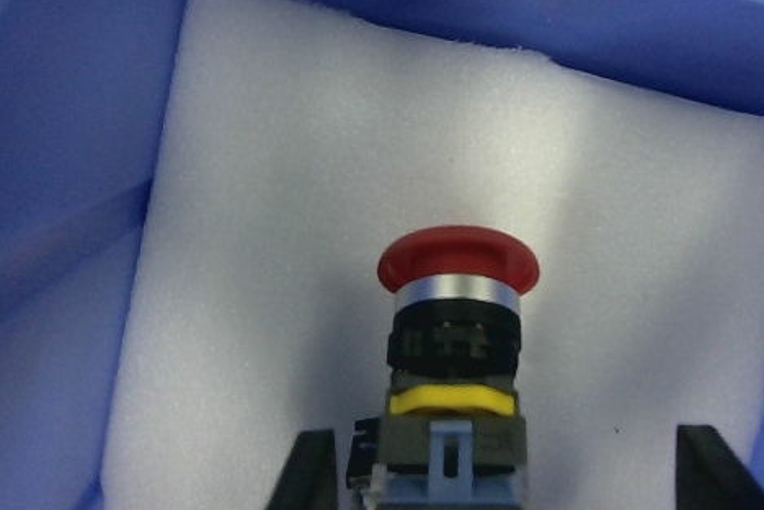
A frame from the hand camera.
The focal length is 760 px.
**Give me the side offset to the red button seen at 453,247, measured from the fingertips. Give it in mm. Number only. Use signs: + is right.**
-11

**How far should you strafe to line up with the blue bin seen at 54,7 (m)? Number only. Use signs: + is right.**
-0.073

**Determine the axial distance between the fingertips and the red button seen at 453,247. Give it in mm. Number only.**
14

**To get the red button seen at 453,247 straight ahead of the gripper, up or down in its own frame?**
up

